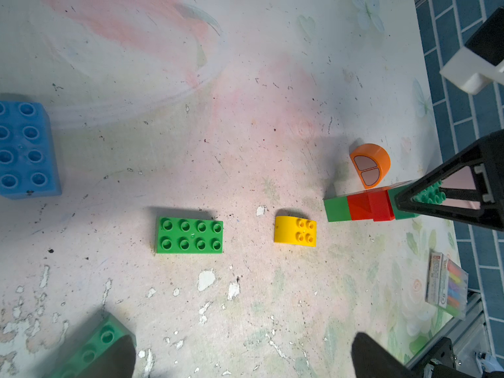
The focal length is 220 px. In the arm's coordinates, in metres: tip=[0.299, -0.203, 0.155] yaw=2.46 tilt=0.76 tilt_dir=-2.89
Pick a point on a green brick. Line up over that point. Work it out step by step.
Green brick: at (185, 236)
Spot straight below the gripper: (172, 282)
Offset right in the image ~ 0.006 m
Offset up in the image ~ 0.041 m
Image right, in the arm's axes = (cos(yaw), sin(yaw)) = (cos(2.46), sin(2.46)) = (-0.777, 0.630)
Image up, in the arm's axes = (-sin(yaw), cos(yaw)) = (-0.630, -0.777)
Move = offset right * image right + offset up * image up = 0.006 * (-0.777, 0.630) + 0.041 * (-0.630, -0.777) = (-0.030, -0.028) m
Goal = tip + move = (0.299, -0.203) + (-0.030, -0.028) = (0.269, -0.231) m
Distance to move = sqrt((-0.030)**2 + (-0.028)**2) = 0.041 m
Lined up already (within 0.02 m)? 0.041 >= 0.02, so no
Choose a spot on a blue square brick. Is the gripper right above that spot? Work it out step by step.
Blue square brick: at (18, 124)
Spot straight below the gripper: (172, 282)
Offset right in the image ~ -0.116 m
Offset up in the image ~ 0.117 m
Image right, in the arm's axes = (cos(yaw), sin(yaw)) = (cos(2.46), sin(2.46)) = (-0.777, 0.630)
Image up, in the arm's axes = (-sin(yaw), cos(yaw)) = (-0.630, -0.777)
Move = offset right * image right + offset up * image up = -0.116 * (-0.777, 0.630) + 0.117 * (-0.630, -0.777) = (0.016, -0.164) m
Goal = tip + move = (0.299, -0.203) + (0.016, -0.164) = (0.315, -0.367) m
Distance to move = sqrt(0.016**2 + (-0.164)**2) = 0.165 m
Lined up (within 0.02 m)? 0.165 >= 0.02, so no
